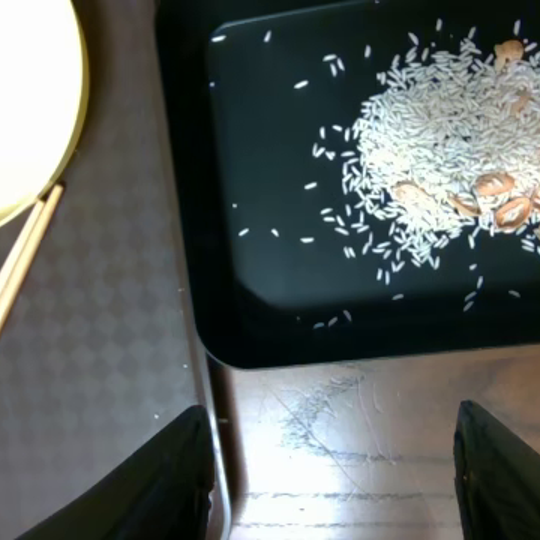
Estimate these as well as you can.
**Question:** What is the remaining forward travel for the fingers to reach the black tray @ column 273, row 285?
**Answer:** The remaining forward travel before the fingers are even with the black tray is 6.5 inches.

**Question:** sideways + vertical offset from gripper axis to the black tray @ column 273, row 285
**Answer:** Aligning the claw with the black tray @ column 273, row 285 in the gripper frame takes 1.1 inches left and 1.9 inches down.

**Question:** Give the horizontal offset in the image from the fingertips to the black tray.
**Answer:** Taken left-right from the claw, the black tray is located 1.1 inches left.

